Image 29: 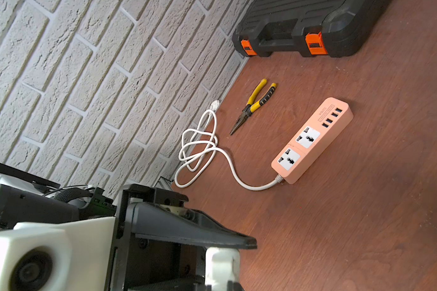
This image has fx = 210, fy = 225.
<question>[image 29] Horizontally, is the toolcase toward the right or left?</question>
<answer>right</answer>
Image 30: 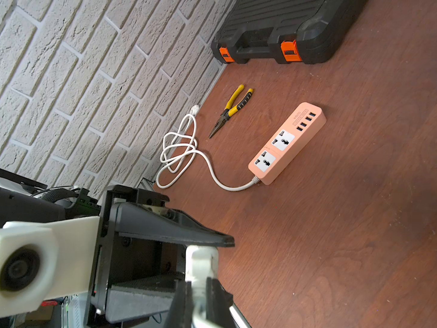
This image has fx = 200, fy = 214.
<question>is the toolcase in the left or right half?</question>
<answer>right</answer>
